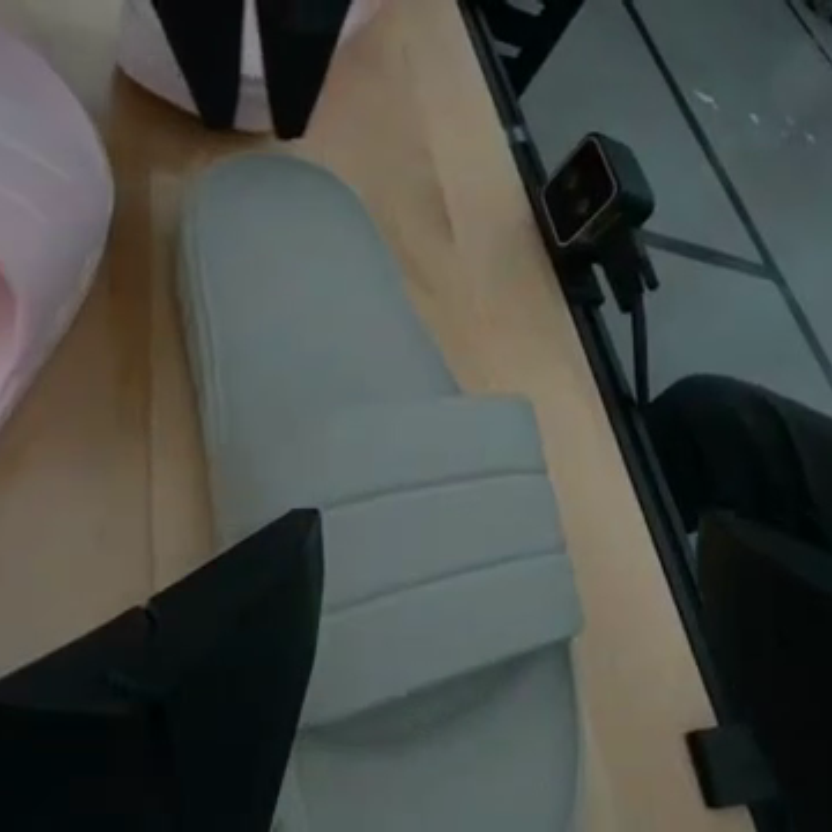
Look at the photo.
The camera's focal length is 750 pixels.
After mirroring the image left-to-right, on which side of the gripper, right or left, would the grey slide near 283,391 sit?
right

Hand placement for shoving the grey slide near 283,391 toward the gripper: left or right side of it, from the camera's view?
left

